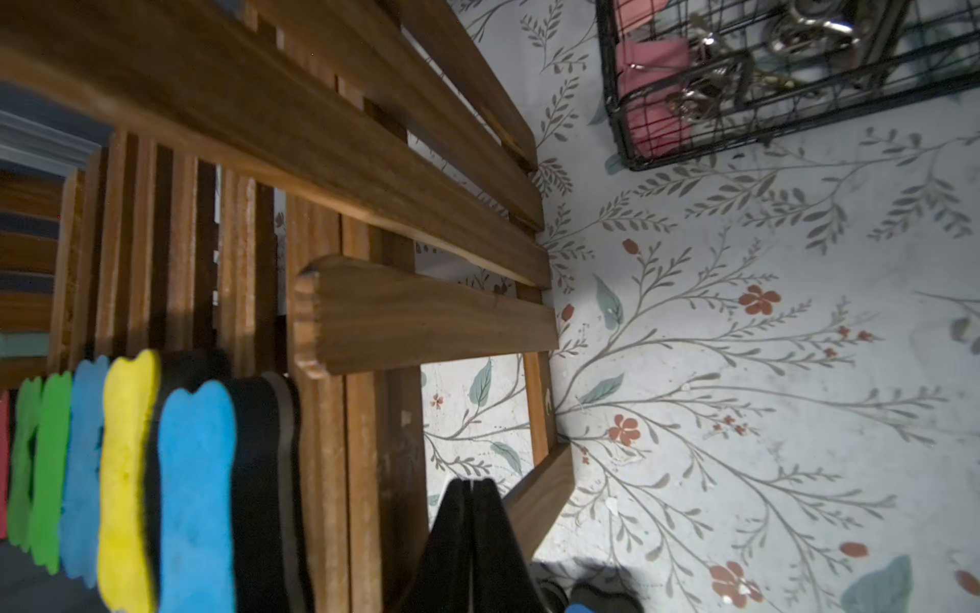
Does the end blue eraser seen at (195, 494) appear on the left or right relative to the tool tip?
left

